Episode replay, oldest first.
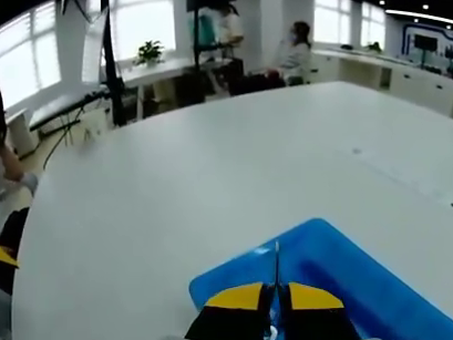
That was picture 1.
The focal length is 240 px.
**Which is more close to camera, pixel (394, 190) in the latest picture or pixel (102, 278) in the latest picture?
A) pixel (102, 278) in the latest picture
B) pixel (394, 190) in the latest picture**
A)

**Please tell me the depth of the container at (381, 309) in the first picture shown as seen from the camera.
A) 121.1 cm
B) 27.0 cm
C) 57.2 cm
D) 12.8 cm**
D)

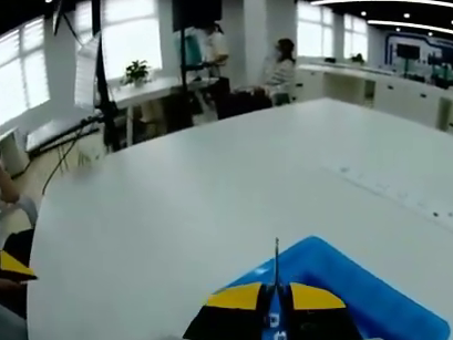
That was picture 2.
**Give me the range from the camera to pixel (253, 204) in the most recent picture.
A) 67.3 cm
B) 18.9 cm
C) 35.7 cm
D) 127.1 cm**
C)

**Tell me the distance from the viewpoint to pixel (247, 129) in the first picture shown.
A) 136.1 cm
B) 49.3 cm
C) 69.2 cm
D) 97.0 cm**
B)

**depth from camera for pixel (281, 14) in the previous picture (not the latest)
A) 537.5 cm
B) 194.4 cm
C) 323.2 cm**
C)

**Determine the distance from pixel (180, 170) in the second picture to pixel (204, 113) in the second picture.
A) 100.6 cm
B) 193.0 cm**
B)

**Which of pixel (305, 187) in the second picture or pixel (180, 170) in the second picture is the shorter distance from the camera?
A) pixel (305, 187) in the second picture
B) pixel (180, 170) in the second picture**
A)

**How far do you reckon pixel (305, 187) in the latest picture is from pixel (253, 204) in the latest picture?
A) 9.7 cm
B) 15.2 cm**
A)

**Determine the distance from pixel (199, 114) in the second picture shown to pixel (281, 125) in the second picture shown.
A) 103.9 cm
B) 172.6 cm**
B)

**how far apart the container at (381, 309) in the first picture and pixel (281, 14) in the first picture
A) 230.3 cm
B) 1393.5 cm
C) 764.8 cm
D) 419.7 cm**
D)

